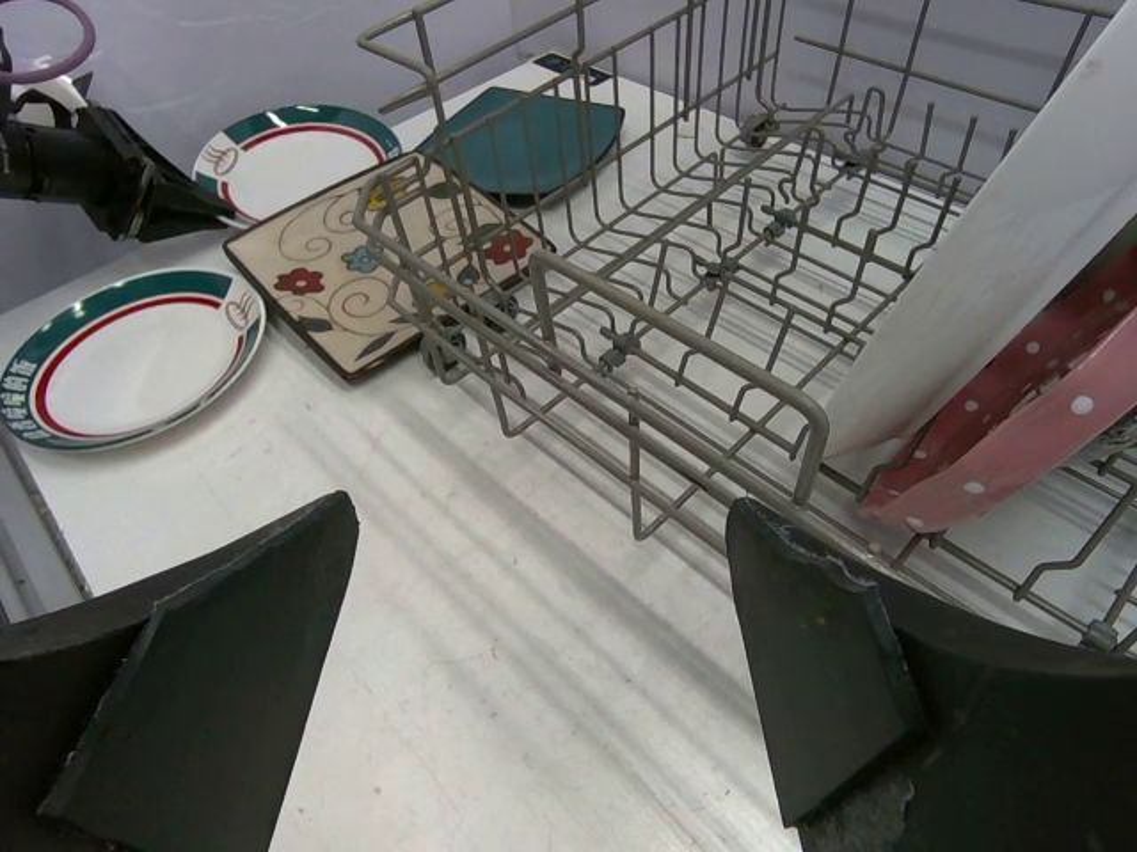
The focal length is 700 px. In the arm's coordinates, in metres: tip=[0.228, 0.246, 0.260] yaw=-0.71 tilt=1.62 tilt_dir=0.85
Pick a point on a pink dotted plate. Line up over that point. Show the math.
Pink dotted plate: at (1031, 426)
Going straight down, the gripper lands at: (598, 812)
Error right in the picture ≈ 0.167 m
Error up in the picture ≈ 0.082 m
Picture right, in the arm's axes = (cos(yaw), sin(yaw)) = (cos(-0.71), sin(-0.71)) = (0.758, -0.652)
Picture up, in the arm's axes = (-sin(yaw), cos(yaw)) = (0.652, 0.758)
Move = error right × picture right + error up × picture up = 0.167 × (0.758, -0.652) + 0.082 × (0.652, 0.758) = (0.180, -0.047) m
New position = tip + move = (0.228, 0.246) + (0.180, -0.047) = (0.408, 0.199) m
Length of the move = √(0.180² + (-0.047)²) = 0.186 m
Lined up to begin with (within 0.02 m)? 0.186 ≥ 0.02, so no
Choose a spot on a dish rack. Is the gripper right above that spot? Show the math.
Dish rack: at (711, 267)
Going straight down, the gripper lands at: (598, 812)
Error right in the picture ≈ 0.098 m
Error up in the picture ≈ 0.365 m
Picture right, in the arm's axes = (cos(yaw), sin(yaw)) = (cos(-0.71), sin(-0.71)) = (0.758, -0.652)
Picture up, in the arm's axes = (-sin(yaw), cos(yaw)) = (0.652, 0.758)
Move = error right × picture right + error up × picture up = 0.098 × (0.758, -0.652) + 0.365 × (0.652, 0.758) = (0.312, 0.213) m
New position = tip + move = (0.228, 0.246) + (0.312, 0.213) = (0.540, 0.459) m
Length of the move = √(0.312² + 0.213²) = 0.378 m
Lined up (within 0.02 m)? 0.378 ≥ 0.02, so no
